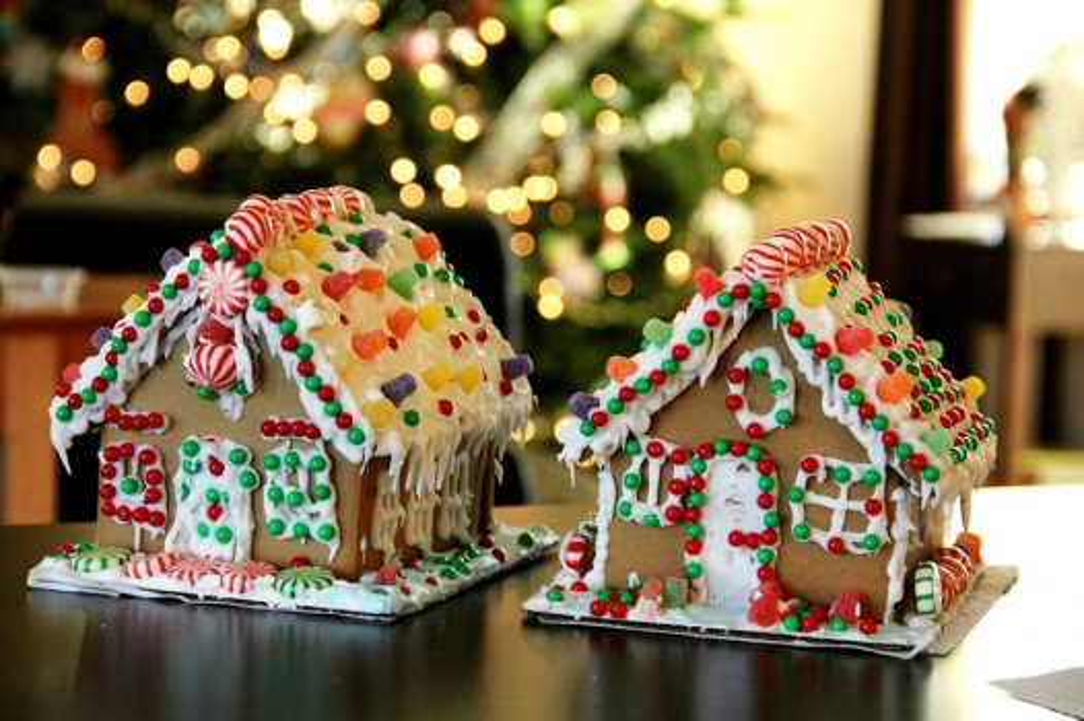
The gingerbread house located at (299, 419) is approximately 0.19 m in width.
The gingerbread house located at (299, 419) has a depth from the camera of 1.21 m.
